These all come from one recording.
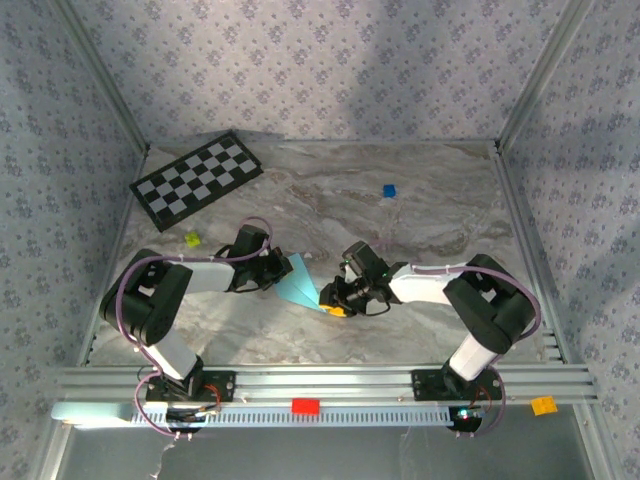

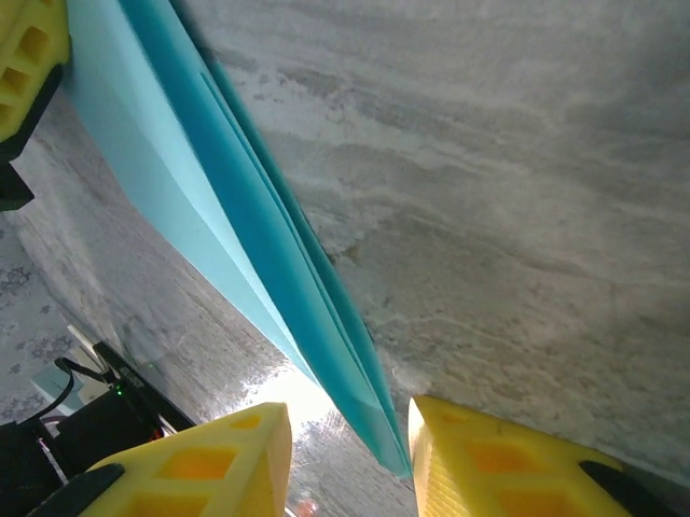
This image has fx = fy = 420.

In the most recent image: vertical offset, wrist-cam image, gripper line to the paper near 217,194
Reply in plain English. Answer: 4.3 cm up.
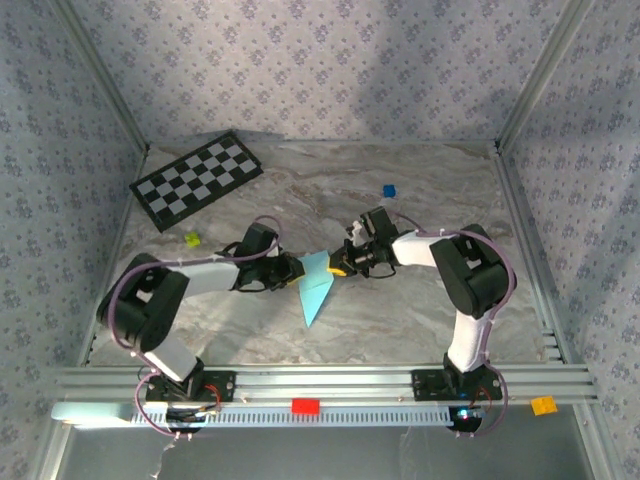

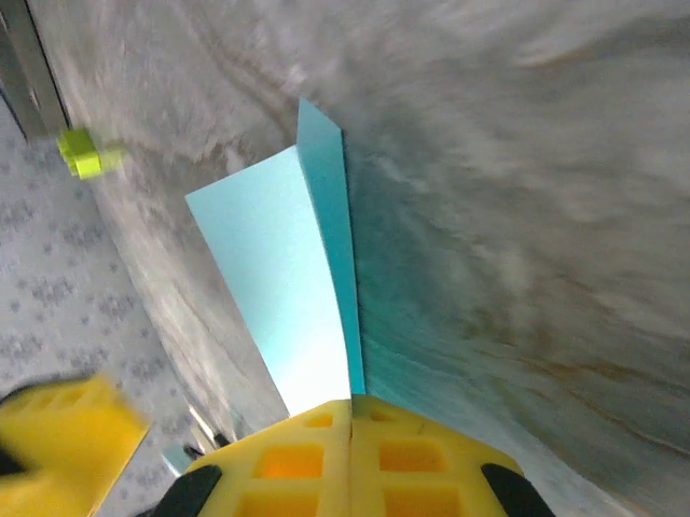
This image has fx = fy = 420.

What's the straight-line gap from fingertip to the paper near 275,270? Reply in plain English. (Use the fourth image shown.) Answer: It's 5.7 cm.
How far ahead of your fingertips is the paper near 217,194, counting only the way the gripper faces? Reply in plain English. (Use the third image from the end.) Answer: 2.9 cm ahead.
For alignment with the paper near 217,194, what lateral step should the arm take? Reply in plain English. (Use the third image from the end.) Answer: Something like 3.2 cm to the left.
